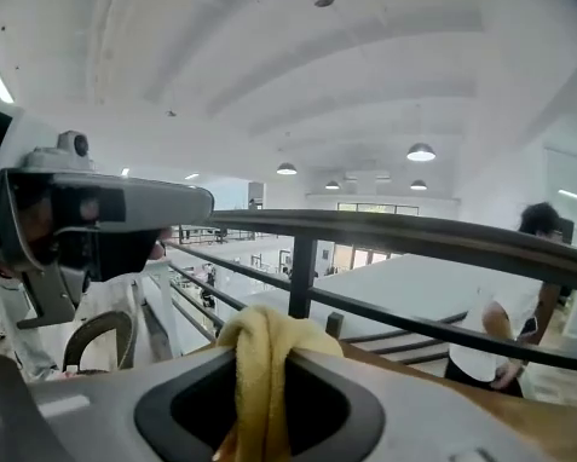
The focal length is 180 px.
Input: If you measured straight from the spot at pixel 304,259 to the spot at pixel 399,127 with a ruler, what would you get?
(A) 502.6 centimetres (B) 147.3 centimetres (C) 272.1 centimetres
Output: A
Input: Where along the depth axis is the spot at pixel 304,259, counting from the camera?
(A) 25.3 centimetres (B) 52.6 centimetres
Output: B
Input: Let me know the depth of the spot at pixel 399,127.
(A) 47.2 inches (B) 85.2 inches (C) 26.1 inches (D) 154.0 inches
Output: D
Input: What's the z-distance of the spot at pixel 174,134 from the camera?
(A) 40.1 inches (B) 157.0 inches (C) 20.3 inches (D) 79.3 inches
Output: B
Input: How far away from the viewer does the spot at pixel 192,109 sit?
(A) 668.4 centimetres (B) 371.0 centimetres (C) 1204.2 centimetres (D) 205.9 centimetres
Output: B
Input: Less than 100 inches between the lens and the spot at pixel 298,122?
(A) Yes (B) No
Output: B
